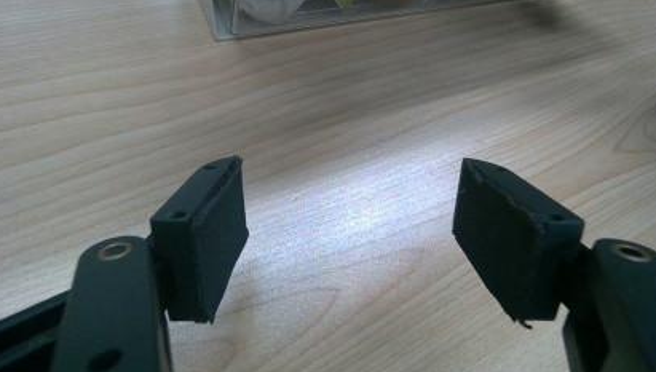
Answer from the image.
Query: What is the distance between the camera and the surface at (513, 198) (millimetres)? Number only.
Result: 78
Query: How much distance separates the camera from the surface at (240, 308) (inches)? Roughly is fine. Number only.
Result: 5
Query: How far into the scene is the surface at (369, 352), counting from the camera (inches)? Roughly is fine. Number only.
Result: 5
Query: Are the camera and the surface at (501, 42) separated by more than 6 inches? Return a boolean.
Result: True
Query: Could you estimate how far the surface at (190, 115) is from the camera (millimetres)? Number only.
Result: 160
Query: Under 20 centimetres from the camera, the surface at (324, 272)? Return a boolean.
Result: True
